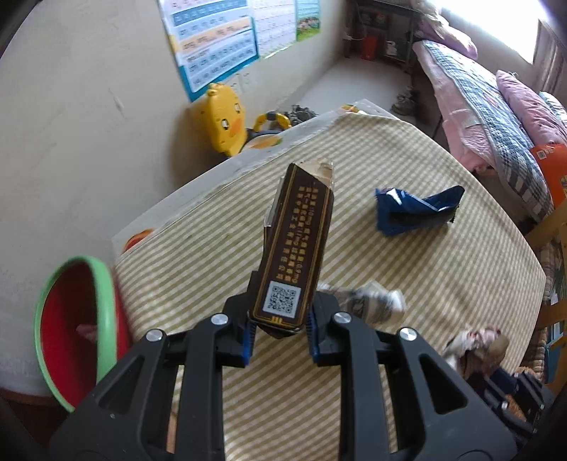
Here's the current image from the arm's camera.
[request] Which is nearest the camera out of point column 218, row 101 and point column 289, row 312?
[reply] Point column 289, row 312
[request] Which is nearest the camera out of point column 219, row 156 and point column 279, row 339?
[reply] Point column 279, row 339
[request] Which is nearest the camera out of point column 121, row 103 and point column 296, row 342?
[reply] Point column 296, row 342
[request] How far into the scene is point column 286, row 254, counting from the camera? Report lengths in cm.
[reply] 8.5 cm
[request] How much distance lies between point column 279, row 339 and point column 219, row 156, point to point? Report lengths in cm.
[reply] 70.9 cm
